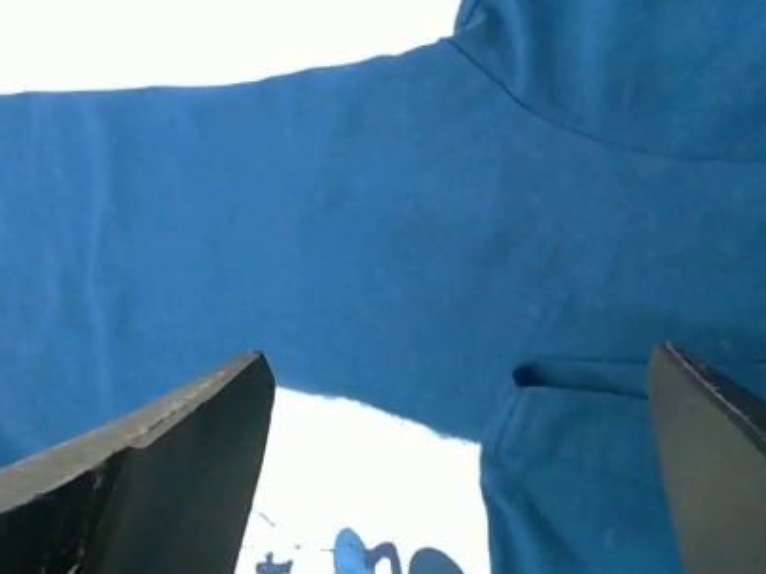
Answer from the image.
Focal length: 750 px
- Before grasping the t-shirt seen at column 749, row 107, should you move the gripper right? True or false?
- true
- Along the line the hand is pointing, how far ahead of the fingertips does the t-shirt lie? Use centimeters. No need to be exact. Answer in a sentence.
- Looking down the gripper's axis, the fingertips are behind the t-shirt by 8 centimeters.
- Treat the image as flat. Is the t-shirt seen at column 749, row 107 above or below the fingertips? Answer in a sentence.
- The t-shirt seen at column 749, row 107 appears above the fingertips in the image.
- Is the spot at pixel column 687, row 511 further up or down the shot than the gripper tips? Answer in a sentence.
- In the shot, the spot at pixel column 687, row 511 appears further down.
